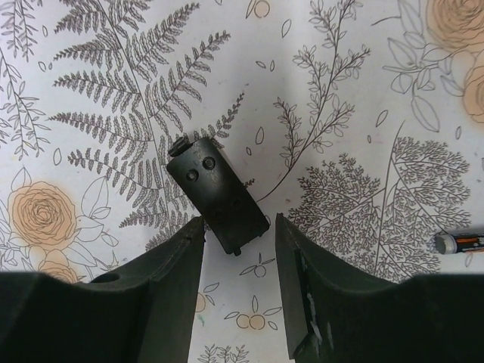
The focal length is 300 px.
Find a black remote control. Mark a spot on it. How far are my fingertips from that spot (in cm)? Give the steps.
Where the fingertips would meet: pixel (239, 223), depth ≈ 14.9 cm
Black remote control: pixel (199, 168), depth ≈ 14.9 cm
Forward = object depth − fingertip depth = 14.9 − 14.9 = 0.0 cm
Right of the fingertips ≈ -2.0 cm
Down from the fingertips ≈ -2.7 cm
Straight-line distance = √(forward² + right² + down²) = √(0.0² + (-2.0)² + (-2.7)²) = 3.4 cm
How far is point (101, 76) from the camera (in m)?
0.15
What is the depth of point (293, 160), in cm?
14.9
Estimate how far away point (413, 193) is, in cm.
14.8
